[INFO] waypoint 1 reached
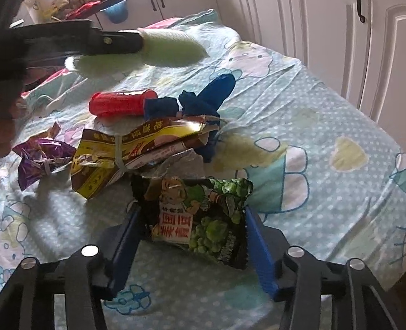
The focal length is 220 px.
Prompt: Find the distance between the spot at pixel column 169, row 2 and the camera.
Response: The spot at pixel column 169, row 2 lies at roughly 1175 mm from the camera.

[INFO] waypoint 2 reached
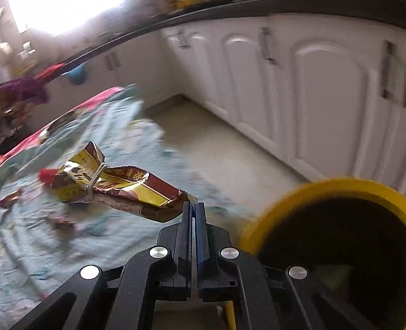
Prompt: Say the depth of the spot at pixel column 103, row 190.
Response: Looking through the camera, the spot at pixel column 103, row 190 is about 136 mm away.

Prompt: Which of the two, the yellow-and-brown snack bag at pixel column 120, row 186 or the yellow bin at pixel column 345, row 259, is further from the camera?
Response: Ranking the yellow-and-brown snack bag at pixel column 120, row 186 and the yellow bin at pixel column 345, row 259 by depth, the farther comes out as the yellow bin.

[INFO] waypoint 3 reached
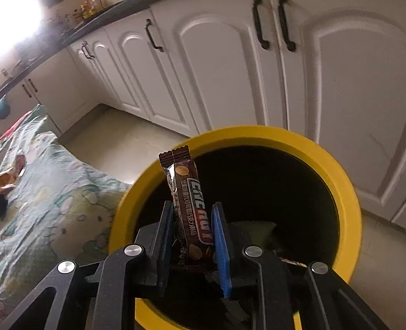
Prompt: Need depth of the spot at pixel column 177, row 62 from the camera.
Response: Seen from the camera, the spot at pixel column 177, row 62 lies at a depth of 655 mm.

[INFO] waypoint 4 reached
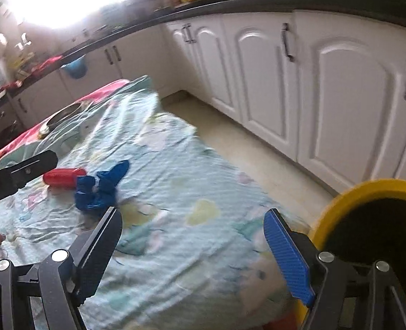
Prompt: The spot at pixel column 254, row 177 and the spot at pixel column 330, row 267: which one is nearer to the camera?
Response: Between the spot at pixel column 254, row 177 and the spot at pixel column 330, row 267, the one closer to the camera is the spot at pixel column 330, row 267.

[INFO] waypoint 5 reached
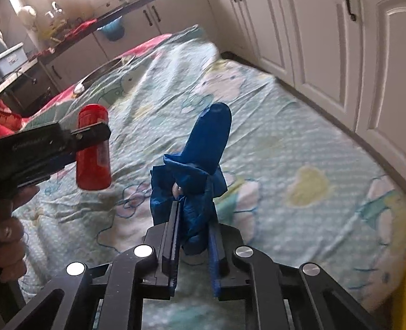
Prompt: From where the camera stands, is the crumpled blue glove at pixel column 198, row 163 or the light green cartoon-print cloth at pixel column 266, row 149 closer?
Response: Weighing the crumpled blue glove at pixel column 198, row 163 against the light green cartoon-print cloth at pixel column 266, row 149 for camera distance, the nearer is the crumpled blue glove.

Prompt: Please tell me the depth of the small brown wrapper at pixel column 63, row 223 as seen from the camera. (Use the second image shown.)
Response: The small brown wrapper at pixel column 63, row 223 sits 272 mm from the camera.

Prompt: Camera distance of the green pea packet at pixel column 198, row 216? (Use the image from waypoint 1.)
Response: The green pea packet at pixel column 198, row 216 lies at roughly 115 mm from the camera.

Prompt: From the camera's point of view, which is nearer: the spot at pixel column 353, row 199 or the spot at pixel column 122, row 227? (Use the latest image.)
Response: The nearer to the camera, of the spot at pixel column 353, row 199 and the spot at pixel column 122, row 227, is the spot at pixel column 353, row 199.

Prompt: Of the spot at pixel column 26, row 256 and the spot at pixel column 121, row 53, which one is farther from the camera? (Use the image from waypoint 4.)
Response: Given the spot at pixel column 121, row 53 and the spot at pixel column 26, row 256, the farther one from the lens is the spot at pixel column 121, row 53.

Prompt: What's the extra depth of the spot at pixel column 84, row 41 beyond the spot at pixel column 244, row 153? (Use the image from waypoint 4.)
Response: Seen from the camera, the spot at pixel column 84, row 41 lies further off than the spot at pixel column 244, row 153 by about 448 mm.

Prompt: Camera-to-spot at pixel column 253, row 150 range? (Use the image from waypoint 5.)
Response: The distance between the lens and the spot at pixel column 253, row 150 is 184 mm.

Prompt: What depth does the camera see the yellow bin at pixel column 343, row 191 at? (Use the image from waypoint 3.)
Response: The distance from the camera to the yellow bin at pixel column 343, row 191 is 188 mm.

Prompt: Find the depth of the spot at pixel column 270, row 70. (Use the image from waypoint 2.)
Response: Judging by eye, the spot at pixel column 270, row 70 is 669 mm from the camera.

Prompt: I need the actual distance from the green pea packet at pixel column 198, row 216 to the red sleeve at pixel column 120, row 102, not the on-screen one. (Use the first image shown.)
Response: The green pea packet at pixel column 198, row 216 and the red sleeve at pixel column 120, row 102 are 177 mm apart.

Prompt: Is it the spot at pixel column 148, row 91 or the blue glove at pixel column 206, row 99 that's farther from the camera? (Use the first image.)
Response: Between the spot at pixel column 148, row 91 and the blue glove at pixel column 206, row 99, the one lying at greater depth is the spot at pixel column 148, row 91.

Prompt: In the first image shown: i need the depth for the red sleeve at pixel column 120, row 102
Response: The depth of the red sleeve at pixel column 120, row 102 is 230 mm.

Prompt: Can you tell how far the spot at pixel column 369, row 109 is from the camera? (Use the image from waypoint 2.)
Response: The spot at pixel column 369, row 109 has a depth from the camera of 396 mm.

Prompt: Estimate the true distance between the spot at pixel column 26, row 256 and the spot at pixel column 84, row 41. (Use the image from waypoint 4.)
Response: The Euclidean distance from the spot at pixel column 26, row 256 to the spot at pixel column 84, row 41 measures 2049 mm.

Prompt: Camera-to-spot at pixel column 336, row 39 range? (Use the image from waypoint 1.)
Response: The spot at pixel column 336, row 39 sits 564 mm from the camera.

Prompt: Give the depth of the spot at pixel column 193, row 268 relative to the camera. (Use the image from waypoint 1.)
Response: From where the picture was taken, the spot at pixel column 193, row 268 is about 119 mm away.

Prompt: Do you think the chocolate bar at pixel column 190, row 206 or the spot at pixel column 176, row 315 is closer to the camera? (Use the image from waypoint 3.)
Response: Between the chocolate bar at pixel column 190, row 206 and the spot at pixel column 176, row 315, the one more in the foreground is the chocolate bar at pixel column 190, row 206.

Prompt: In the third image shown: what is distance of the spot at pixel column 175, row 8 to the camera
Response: The spot at pixel column 175, row 8 sits 482 mm from the camera.

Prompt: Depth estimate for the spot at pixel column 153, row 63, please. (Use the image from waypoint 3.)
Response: The estimated depth of the spot at pixel column 153, row 63 from the camera is 758 mm.

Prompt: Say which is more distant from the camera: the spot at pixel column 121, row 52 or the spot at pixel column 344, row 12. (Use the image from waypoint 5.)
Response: From the camera's viewpoint, the farther of the spot at pixel column 121, row 52 and the spot at pixel column 344, row 12 is the spot at pixel column 121, row 52.

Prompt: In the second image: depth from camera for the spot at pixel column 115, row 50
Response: Seen from the camera, the spot at pixel column 115, row 50 lies at a depth of 1388 mm.

